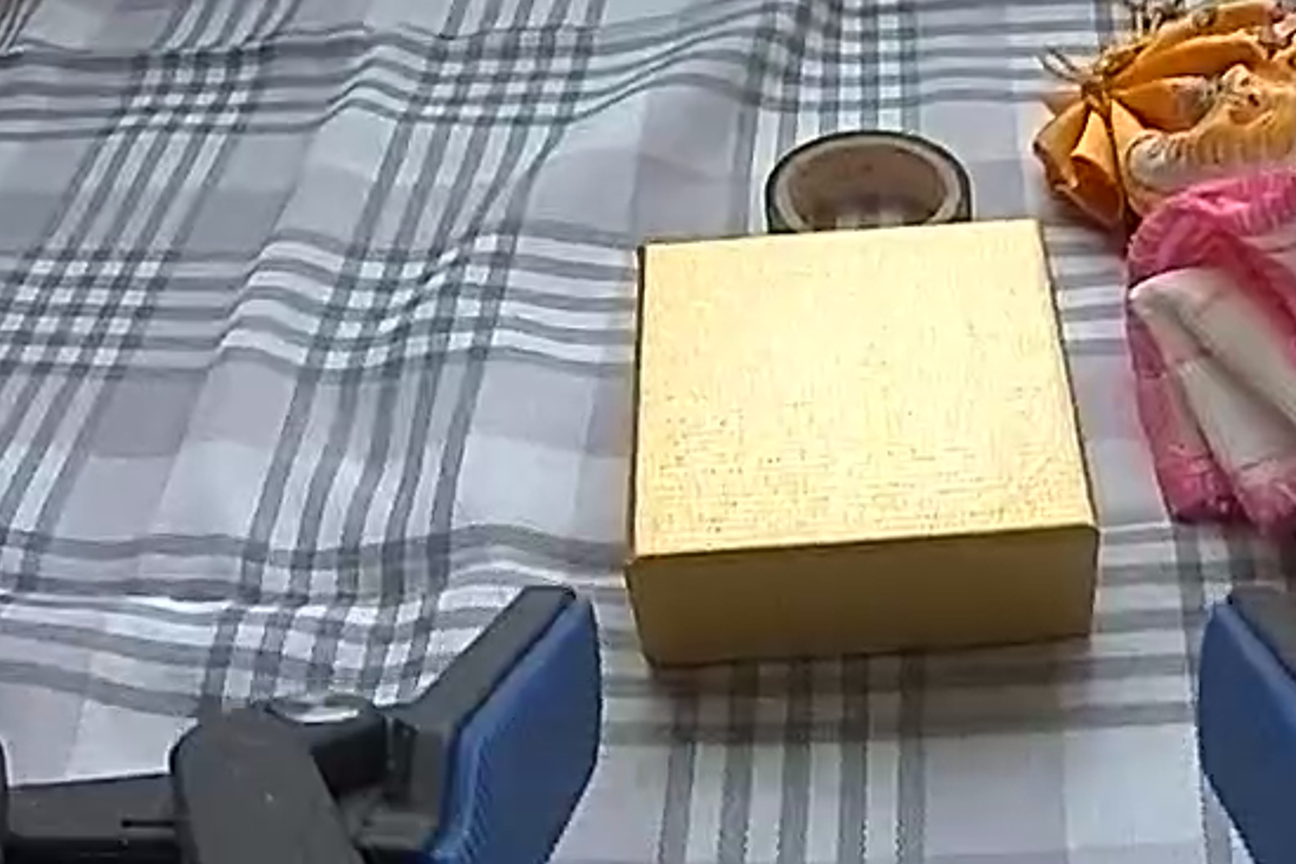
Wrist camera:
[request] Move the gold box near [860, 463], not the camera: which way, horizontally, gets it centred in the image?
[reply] left
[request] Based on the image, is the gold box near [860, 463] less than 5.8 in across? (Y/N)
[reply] Y
